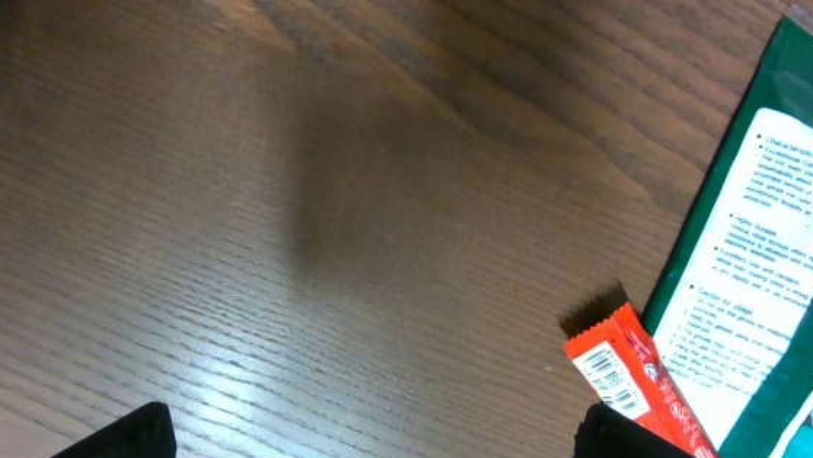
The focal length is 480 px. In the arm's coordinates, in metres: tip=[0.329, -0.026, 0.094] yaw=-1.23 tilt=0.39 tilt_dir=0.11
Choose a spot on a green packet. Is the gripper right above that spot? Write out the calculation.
Green packet: at (739, 315)
Where the gripper would land: (347, 325)
Error right in the picture ≈ 0.161 m
Error up in the picture ≈ 0.005 m
Picture right, in the arm's axes = (cos(yaw), sin(yaw)) = (cos(-1.23), sin(-1.23)) = (0.334, -0.942)
Picture up, in the arm's axes = (-sin(yaw), cos(yaw)) = (0.942, 0.334)
Move = error right * picture right + error up * picture up = 0.161 * (0.334, -0.942) + 0.005 * (0.942, 0.334) = (0.058, -0.150) m
Goal = tip + move = (0.329, -0.026) + (0.058, -0.150) = (0.387, -0.176) m
Length of the move = sqrt(0.058^2 + (-0.150)^2) = 0.161 m
Lined up (within 0.02 m)? 0.161 >= 0.02, so no
